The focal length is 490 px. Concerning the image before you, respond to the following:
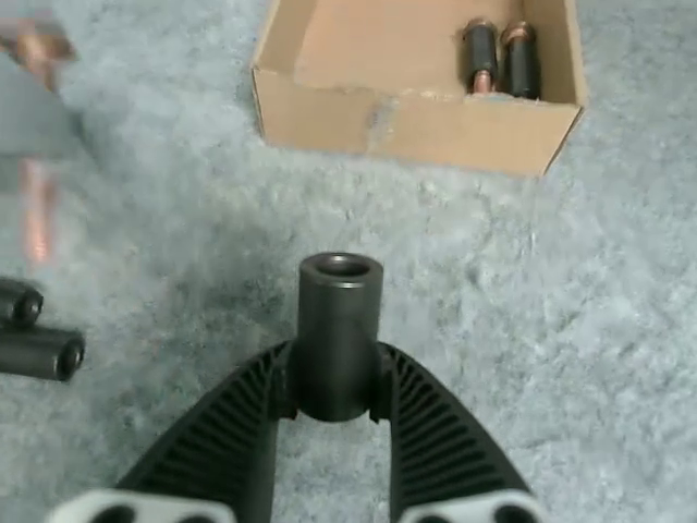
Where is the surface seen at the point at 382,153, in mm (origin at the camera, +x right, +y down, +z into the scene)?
(11, -57, 256)

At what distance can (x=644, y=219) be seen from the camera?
0.814ft

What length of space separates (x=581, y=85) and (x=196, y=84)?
0.673 feet

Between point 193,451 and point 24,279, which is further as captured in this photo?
point 24,279

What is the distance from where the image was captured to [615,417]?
0.654 ft

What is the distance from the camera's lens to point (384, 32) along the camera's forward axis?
31.0 centimetres

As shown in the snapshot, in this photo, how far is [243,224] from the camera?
0.238 meters

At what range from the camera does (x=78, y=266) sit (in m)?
0.225

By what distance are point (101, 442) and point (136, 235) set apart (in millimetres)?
94

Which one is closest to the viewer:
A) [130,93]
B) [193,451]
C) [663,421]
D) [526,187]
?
[193,451]

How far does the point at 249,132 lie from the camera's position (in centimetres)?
26.8

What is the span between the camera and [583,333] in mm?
217

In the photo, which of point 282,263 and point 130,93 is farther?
point 130,93

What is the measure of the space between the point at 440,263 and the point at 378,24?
174mm

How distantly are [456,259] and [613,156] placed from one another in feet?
0.372

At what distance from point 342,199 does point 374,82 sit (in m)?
0.086

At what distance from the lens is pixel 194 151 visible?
0.260 m

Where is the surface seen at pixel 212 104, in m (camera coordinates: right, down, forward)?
(-0.084, -0.089, 0.277)

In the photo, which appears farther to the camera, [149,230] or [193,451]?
[149,230]

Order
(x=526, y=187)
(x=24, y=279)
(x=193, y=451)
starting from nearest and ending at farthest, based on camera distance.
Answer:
1. (x=193, y=451)
2. (x=24, y=279)
3. (x=526, y=187)

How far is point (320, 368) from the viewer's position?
3.93 inches

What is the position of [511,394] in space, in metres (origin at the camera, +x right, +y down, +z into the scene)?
(0.062, 0.055, 0.202)

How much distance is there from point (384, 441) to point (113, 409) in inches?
4.24
